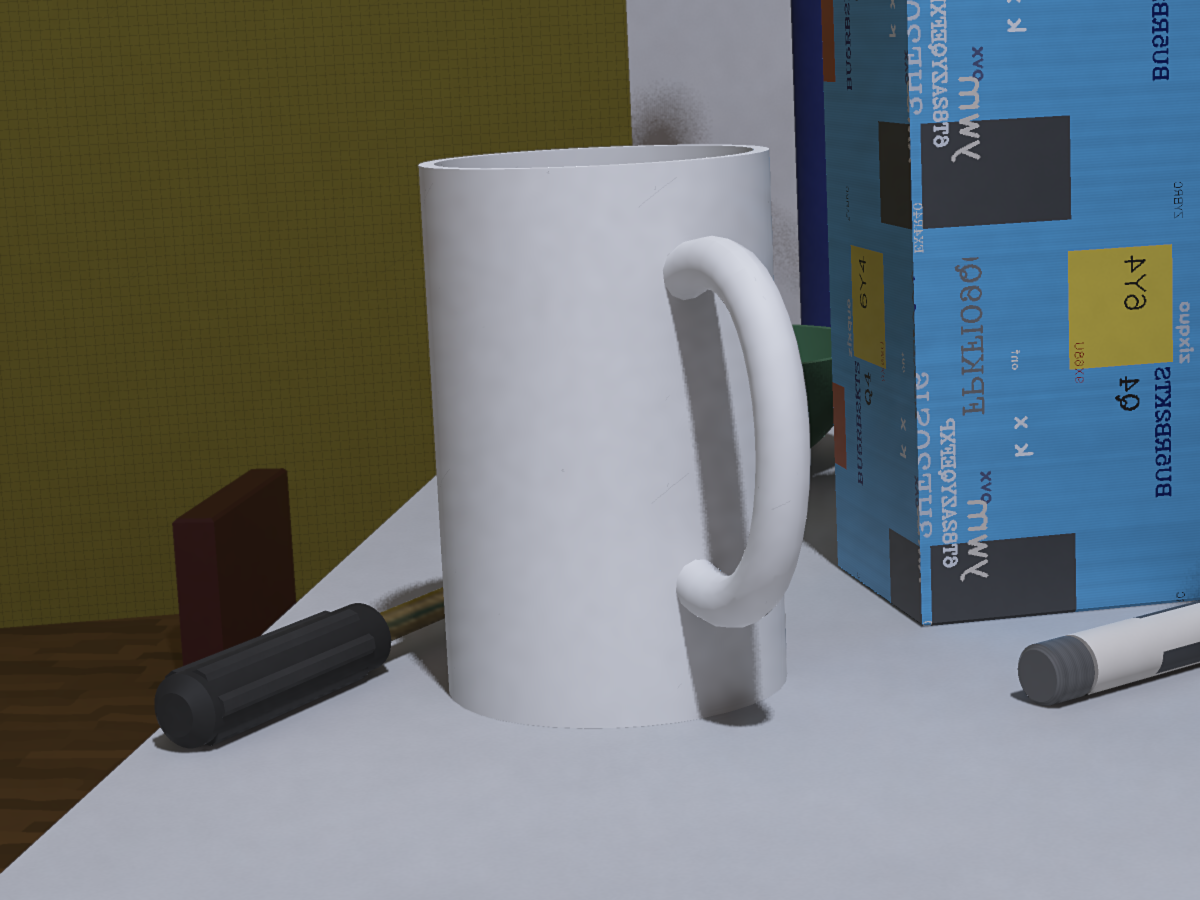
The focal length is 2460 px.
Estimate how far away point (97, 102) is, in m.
3.229
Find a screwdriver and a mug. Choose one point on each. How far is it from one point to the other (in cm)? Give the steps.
Screwdriver: at (283, 669), depth ≈ 48.7 cm
Mug: at (612, 432), depth ≈ 46.5 cm
Offset across the image ≈ 8.0 cm
Depth offset = 48.7 - 46.5 = 2.2 cm
Total distance = sqrt(offset across the image^2 + depth offset^2) = sqrt(8.0^2 + 2.2^2) = 8.3 cm
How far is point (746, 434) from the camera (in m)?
0.478
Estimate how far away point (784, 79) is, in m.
1.304
